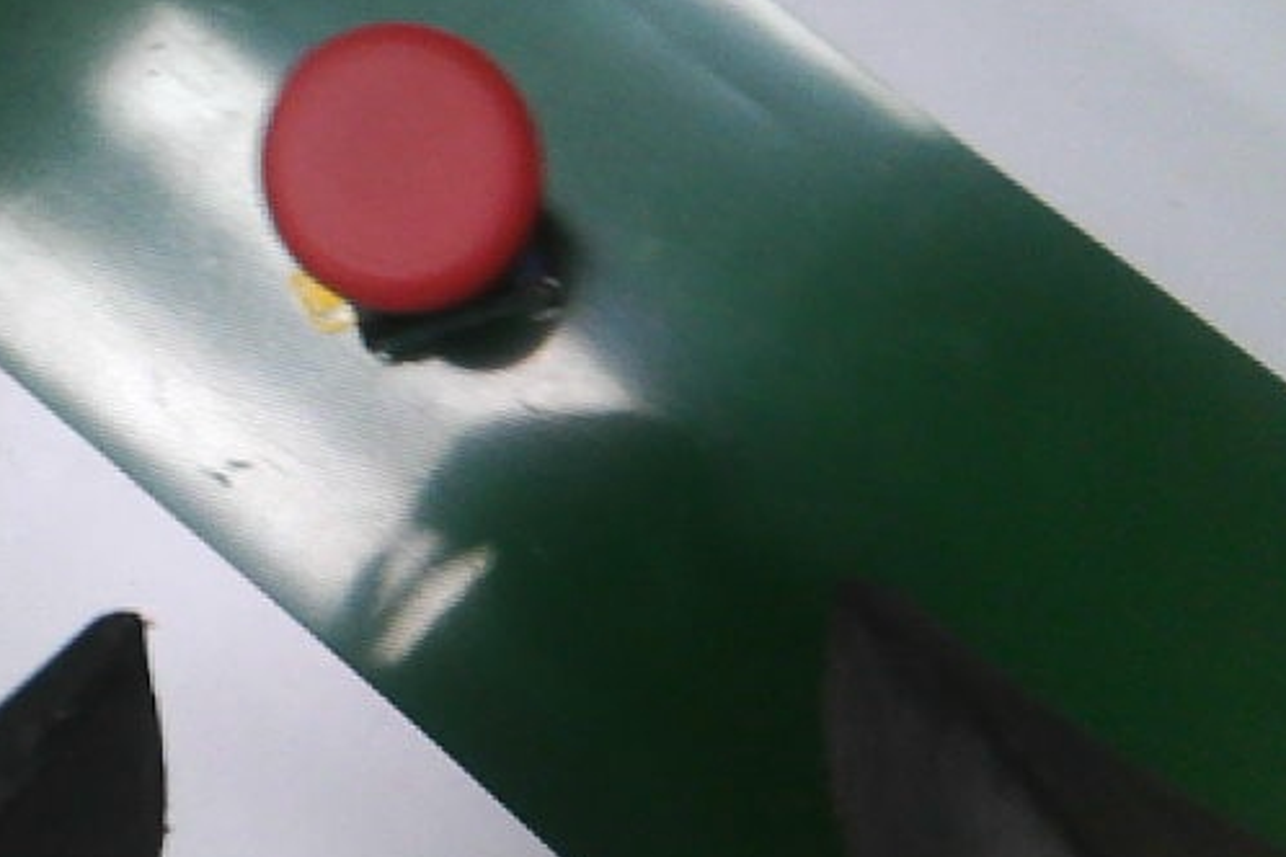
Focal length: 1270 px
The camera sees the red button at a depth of 17.3cm.
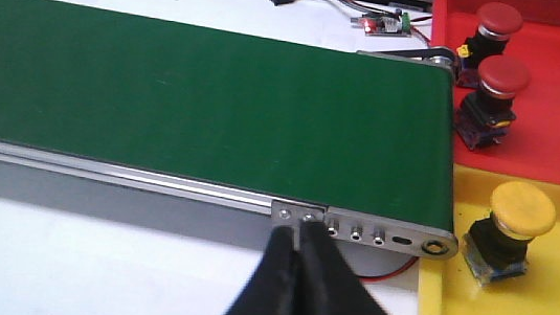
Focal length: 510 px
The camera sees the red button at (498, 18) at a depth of 43.2cm.
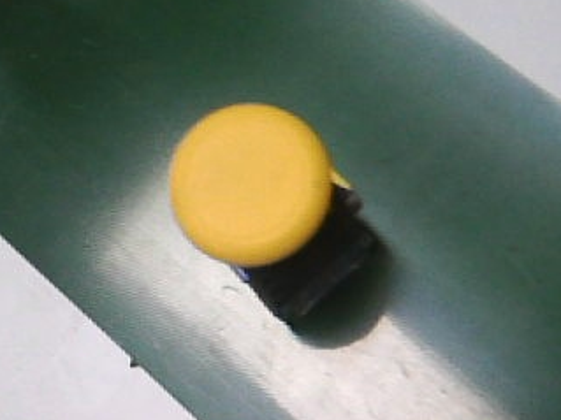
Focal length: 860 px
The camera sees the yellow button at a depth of 18.8cm.
